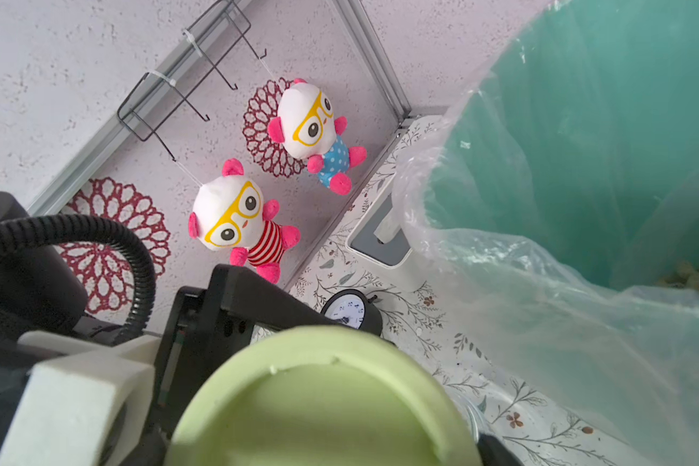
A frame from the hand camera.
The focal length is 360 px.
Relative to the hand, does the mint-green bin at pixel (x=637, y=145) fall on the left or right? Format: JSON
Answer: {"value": "right"}
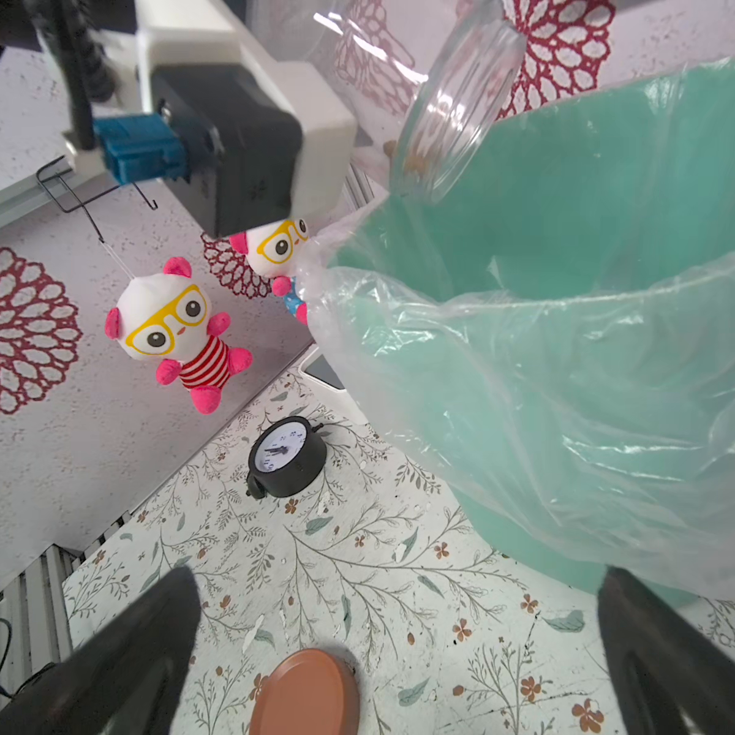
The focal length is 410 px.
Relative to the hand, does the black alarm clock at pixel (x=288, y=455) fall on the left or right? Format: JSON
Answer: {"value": "left"}
